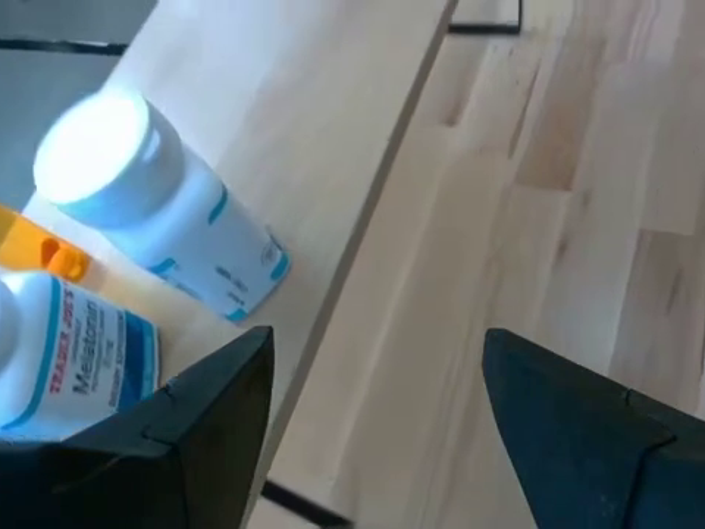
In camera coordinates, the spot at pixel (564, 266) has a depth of 12.1 inches.
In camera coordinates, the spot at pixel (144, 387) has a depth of 7.0 inches.
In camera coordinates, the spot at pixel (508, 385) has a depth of 3.7 inches.
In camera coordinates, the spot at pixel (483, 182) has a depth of 13.8 inches.
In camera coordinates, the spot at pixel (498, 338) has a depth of 3.9 inches.
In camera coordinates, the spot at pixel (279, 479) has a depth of 12.0 inches.
